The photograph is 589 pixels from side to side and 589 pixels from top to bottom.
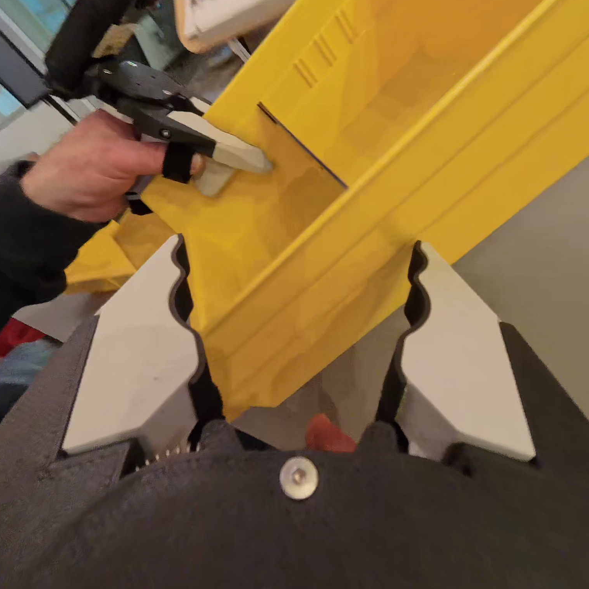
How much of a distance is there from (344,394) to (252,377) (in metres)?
0.101

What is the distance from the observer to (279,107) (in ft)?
0.844

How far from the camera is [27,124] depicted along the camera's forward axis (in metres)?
4.101

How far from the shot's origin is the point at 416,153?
0.107m

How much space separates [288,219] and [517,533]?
26.1 cm

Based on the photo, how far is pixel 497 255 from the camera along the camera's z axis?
0.792 feet

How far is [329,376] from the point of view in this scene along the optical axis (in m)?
0.256

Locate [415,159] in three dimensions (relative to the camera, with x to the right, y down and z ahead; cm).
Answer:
(4.4, -5.0, 10.9)

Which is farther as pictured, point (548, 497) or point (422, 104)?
point (422, 104)

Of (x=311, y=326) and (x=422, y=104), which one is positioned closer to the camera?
(x=311, y=326)

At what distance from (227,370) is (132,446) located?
0.096 metres

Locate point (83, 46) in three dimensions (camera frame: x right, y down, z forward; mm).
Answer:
(-148, -174, 204)

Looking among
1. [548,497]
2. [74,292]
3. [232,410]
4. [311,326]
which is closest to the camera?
[548,497]

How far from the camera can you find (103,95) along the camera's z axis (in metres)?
0.219

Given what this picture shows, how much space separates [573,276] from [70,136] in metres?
0.386

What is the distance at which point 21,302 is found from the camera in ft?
1.020

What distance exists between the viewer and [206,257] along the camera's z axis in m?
0.277

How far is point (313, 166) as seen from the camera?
0.962 ft

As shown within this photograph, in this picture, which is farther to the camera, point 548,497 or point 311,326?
point 311,326

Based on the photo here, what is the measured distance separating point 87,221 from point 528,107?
319 mm

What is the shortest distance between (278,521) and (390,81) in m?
0.323

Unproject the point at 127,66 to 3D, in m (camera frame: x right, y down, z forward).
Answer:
(-0.137, -0.187, 0.238)

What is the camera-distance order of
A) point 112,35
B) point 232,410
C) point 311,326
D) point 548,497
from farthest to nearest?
point 112,35, point 232,410, point 311,326, point 548,497
